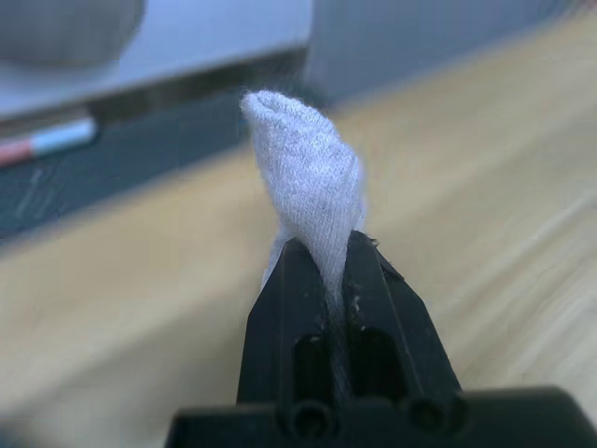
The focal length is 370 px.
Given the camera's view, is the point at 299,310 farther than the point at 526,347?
No

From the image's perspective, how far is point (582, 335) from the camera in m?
0.145

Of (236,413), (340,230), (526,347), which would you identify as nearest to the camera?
(236,413)

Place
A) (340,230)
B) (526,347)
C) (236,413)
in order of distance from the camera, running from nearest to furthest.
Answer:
(236,413) < (340,230) < (526,347)

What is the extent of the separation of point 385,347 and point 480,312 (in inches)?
4.06

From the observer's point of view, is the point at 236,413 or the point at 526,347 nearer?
the point at 236,413

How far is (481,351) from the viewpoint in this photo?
0.137m

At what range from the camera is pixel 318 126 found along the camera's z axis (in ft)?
0.285

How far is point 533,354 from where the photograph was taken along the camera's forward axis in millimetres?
139

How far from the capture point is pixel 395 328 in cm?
6.2

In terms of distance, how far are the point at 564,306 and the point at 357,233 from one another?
12.5 centimetres

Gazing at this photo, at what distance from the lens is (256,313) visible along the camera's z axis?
69mm

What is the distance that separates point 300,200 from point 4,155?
0.997 meters

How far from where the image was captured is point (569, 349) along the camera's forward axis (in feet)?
0.462

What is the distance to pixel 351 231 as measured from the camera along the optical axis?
0.267 feet

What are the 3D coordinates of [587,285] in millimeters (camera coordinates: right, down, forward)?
(126, 29, 157)

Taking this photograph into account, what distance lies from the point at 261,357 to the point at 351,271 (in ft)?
0.077

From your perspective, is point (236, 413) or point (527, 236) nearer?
point (236, 413)

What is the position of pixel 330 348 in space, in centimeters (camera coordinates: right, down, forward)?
(0.6, 2.5, 7.0)

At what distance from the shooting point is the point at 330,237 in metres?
0.076

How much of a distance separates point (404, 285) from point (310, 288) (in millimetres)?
19

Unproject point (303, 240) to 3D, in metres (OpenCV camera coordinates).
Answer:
(0.001, 0.004, 0.079)

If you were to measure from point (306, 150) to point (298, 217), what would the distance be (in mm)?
16
